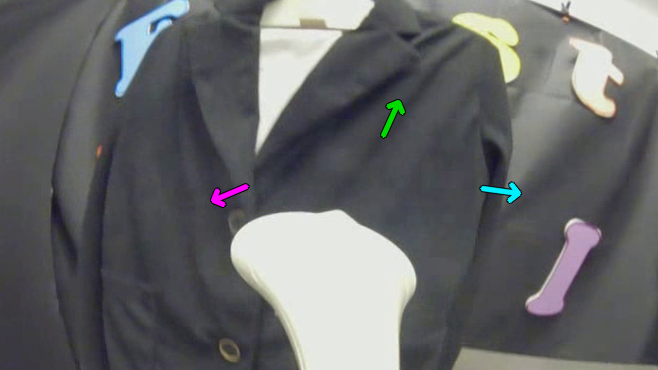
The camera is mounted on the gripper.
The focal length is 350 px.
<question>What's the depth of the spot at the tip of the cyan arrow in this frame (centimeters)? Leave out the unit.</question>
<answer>69.1</answer>
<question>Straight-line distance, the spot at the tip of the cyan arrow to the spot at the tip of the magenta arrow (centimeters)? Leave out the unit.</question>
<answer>64.3</answer>
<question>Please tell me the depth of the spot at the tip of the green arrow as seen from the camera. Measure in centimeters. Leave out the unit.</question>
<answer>29.6</answer>
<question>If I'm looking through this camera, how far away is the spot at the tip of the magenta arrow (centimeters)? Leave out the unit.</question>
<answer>28.3</answer>
